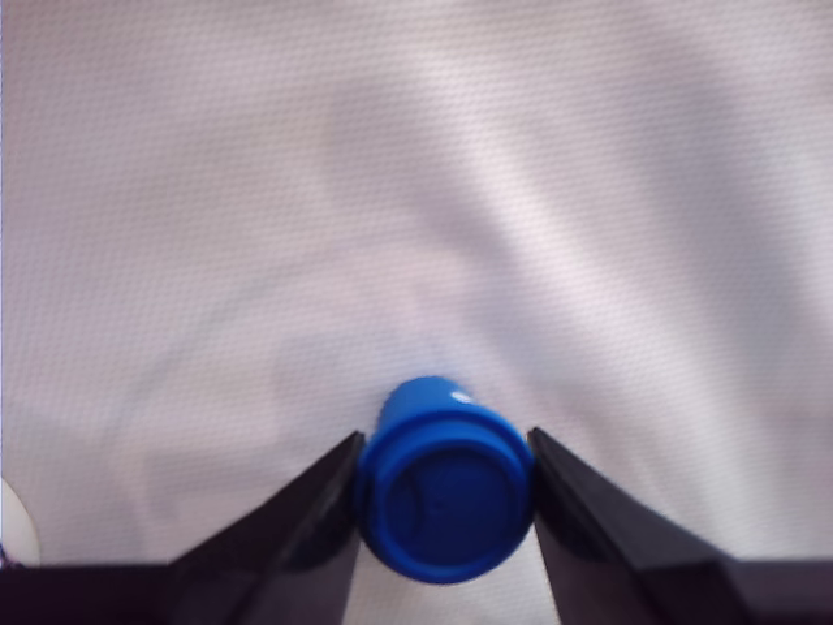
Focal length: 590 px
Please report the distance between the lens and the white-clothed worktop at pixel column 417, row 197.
Looks like 14.1 cm.
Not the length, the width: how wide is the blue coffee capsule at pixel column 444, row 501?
Maybe 3.4 cm.
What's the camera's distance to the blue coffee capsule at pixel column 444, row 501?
Its depth is about 10.7 cm.
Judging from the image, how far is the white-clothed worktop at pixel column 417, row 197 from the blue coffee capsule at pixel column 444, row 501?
Close to 7.1 cm.
